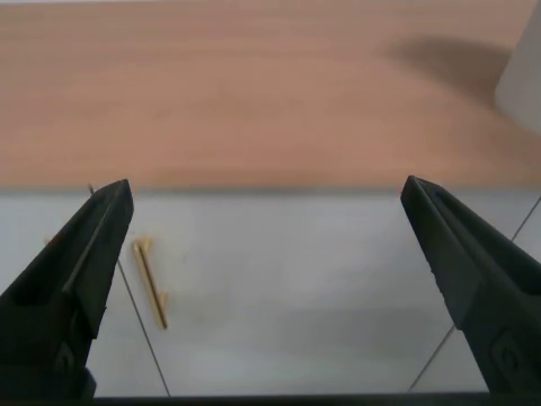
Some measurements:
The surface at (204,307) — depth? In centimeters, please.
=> Roughly 42.2 cm from the viewpoint.
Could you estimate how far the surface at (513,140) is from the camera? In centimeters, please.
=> The depth is 33.7 cm.
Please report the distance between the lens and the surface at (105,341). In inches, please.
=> Around 18.7 in.
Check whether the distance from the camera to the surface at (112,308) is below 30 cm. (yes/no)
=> No.
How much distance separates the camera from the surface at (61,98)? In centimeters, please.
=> It's about 37.0 cm away.
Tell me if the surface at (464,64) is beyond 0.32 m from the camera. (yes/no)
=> Yes.
